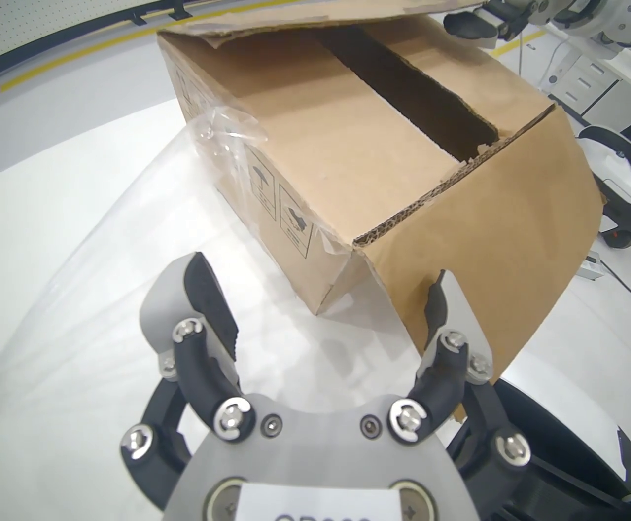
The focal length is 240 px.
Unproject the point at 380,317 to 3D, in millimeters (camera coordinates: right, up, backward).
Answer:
(66, -64, -265)

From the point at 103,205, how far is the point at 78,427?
239 mm

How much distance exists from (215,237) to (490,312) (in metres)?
0.274

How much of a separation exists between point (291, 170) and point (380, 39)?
16.5cm

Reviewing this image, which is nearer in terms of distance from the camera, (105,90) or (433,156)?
(433,156)

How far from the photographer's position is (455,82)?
194mm

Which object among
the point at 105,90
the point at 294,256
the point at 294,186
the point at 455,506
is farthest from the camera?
the point at 105,90

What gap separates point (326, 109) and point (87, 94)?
1886mm

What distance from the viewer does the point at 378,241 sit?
0.116m

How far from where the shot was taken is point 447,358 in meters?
0.077

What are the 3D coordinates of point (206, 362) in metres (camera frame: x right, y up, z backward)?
(-0.037, -0.032, -0.073)

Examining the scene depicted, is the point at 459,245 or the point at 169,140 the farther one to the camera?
the point at 169,140

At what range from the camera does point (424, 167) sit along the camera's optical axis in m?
0.146

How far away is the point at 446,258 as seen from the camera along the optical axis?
126 millimetres

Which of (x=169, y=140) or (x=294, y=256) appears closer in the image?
(x=294, y=256)

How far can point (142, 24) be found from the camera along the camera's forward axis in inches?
59.58

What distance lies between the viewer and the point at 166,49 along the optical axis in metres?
0.168

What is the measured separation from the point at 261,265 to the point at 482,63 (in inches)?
12.11

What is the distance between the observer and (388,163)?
0.470ft

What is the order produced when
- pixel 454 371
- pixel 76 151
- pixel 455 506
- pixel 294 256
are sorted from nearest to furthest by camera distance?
pixel 455 506
pixel 454 371
pixel 294 256
pixel 76 151

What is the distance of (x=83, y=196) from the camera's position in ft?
0.909

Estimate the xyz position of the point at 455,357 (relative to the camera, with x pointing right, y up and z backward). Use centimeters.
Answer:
(4.4, -3.2, -7.7)

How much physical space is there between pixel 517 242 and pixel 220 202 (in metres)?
0.305
